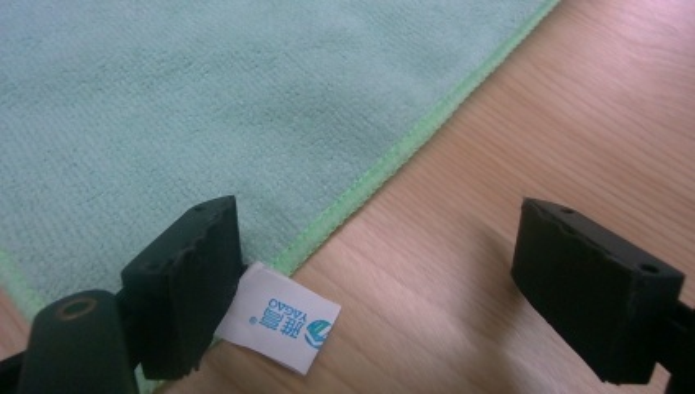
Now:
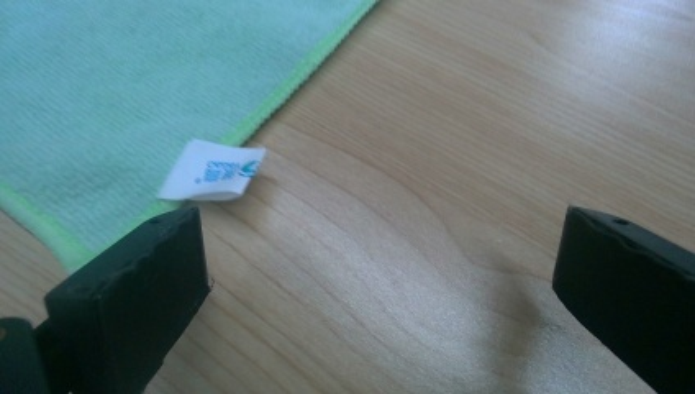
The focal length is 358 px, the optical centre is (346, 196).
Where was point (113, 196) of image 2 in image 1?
out of view
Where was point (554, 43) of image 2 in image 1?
out of view
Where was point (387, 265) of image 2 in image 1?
out of view
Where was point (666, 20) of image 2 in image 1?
out of view
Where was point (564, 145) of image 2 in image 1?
out of view
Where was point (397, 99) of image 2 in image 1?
hidden
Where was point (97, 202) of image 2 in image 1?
out of view
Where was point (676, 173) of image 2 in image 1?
out of view
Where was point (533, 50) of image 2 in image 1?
out of view
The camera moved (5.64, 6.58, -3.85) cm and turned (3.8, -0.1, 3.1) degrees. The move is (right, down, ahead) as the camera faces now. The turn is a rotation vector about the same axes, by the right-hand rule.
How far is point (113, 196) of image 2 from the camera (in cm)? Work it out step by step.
Same point in image 1: out of view, so can't triangulate
Depth ≈ 12.1 cm
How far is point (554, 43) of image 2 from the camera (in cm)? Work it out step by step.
Same point in image 1: out of view, so can't triangulate
Depth ≈ 15.5 cm
